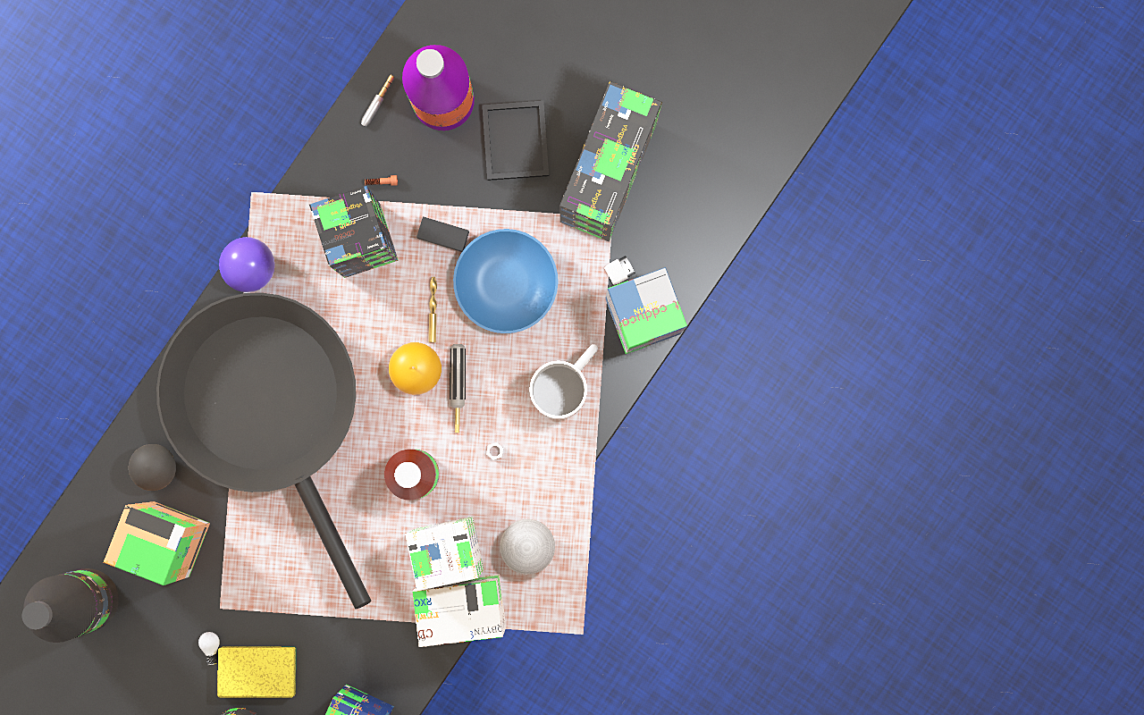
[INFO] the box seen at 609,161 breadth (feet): 0.2
